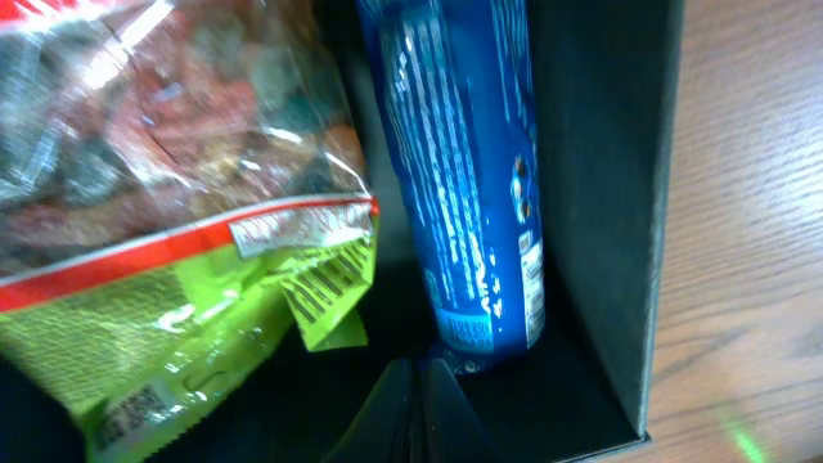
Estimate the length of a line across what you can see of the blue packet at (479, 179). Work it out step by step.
Real size ≈ 4.1 cm
Edge pixels: (401, 187), (537, 174)
Apparent size = √((537 − 401)² + (187 − 174)²) = 137 px
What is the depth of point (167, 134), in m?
0.12
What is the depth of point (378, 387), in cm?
7.7
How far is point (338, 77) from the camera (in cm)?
12.5
